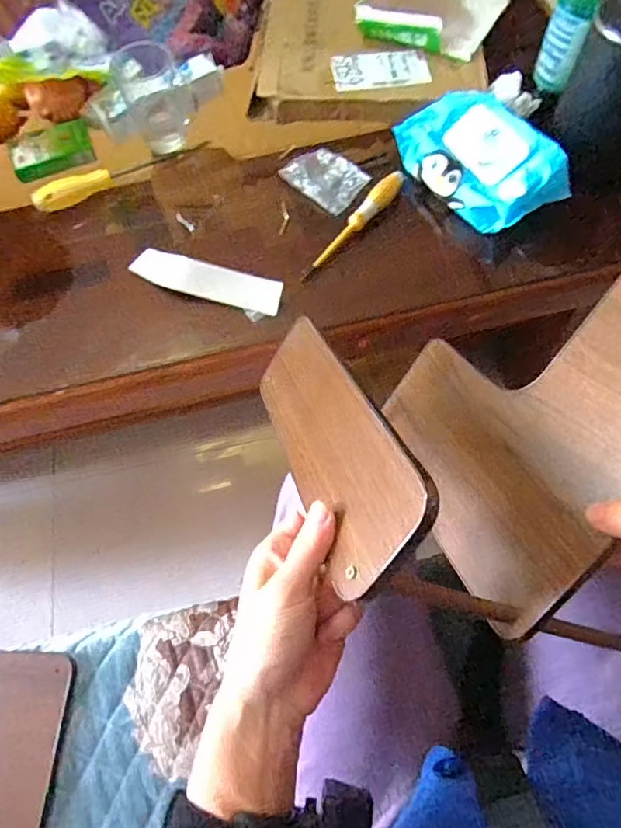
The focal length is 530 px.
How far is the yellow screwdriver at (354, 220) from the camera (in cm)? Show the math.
Opposite edges: (395, 171), (304, 281)
Actual size parallel to the image plane ≈ 18.0 cm
Apparent size = sqrt((395 - 304)^2 + (281 - 171)^2) = 143 px
Distance = focal length * actual size / apparent size = 530 * 18.0 / 143 = 66.7 cm
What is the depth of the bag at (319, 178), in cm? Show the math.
Opposite edges: (290, 160), (351, 206)
Actual size parallel to the image plane ≈ 10.2 cm
Apparent size = sqrt((351 - 290)^2 + (206 - 160)^2) = 76 px
Distance = focal length * actual size / apparent size = 530 * 10.2 / 76 = 71.1 cm
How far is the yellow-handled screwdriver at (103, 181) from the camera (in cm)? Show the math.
Opposite edges: (32, 204), (202, 147)
Actual size parallel to the image plane ≈ 24.6 cm
Apparent size = sqrt((202 - 32)^2 + (204 - 147)^2) = 179 px
Distance = focal length * actual size / apparent size = 530 * 24.6 / 179 = 72.8 cm
